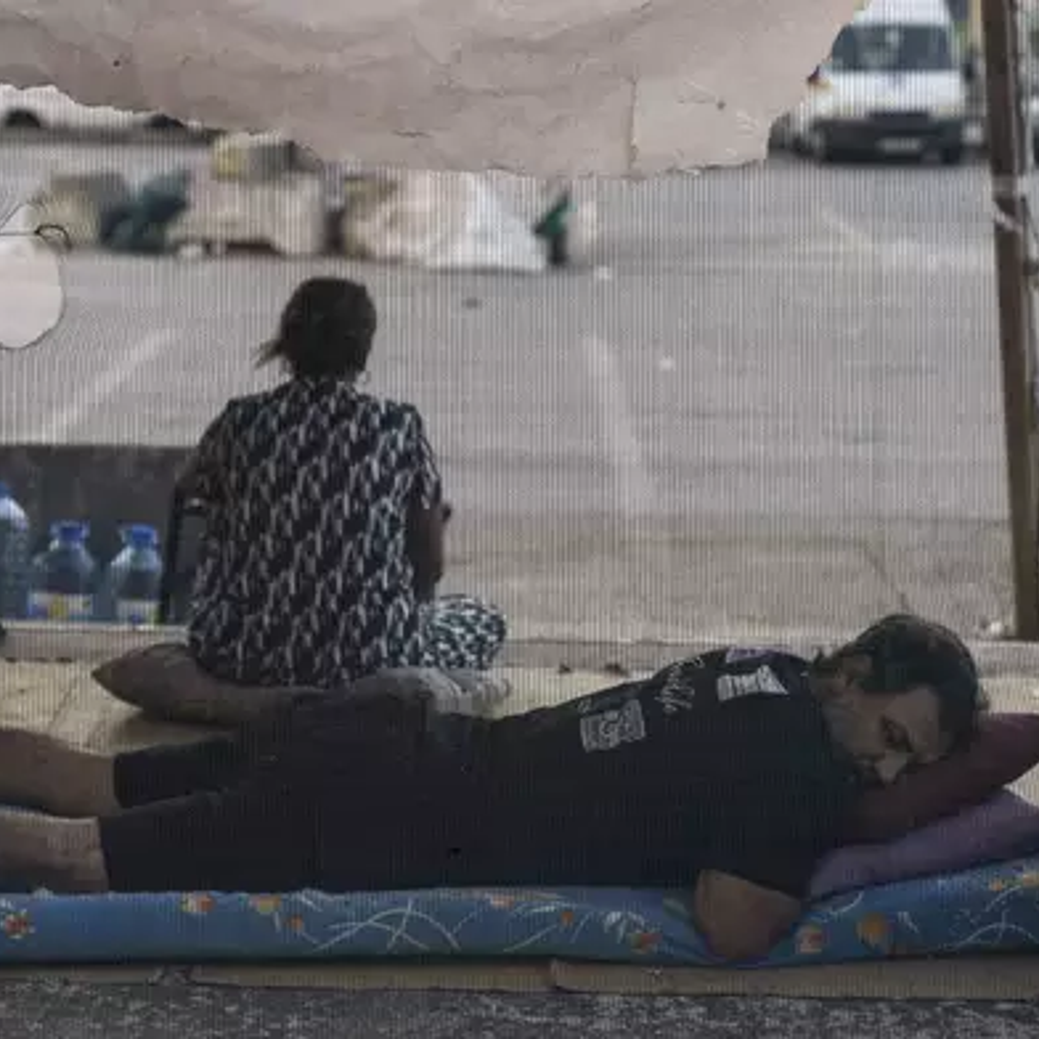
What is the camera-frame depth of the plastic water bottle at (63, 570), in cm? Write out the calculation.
Edges: (68, 520), (60, 620)
True span across the view ≈ 27.4 cm
Span in the image = √((68 − 60)² + (620 − 520)²) = 100 px
Focal length ≈ 2210 px
Depth = focal length × true span ÷ span in the image = 2210 × 27.4 ÷ 100 = 605.5 cm
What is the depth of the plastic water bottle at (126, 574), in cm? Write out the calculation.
Edges: (138, 523), (126, 623)
True span across the view ≈ 27.2 cm
Span in the image = √((138 − 126)² + (623 − 523)²) = 101 px
Depth = focal length × true span ÷ span in the image = 2210 × 27.2 ÷ 101 = 595.2 cm
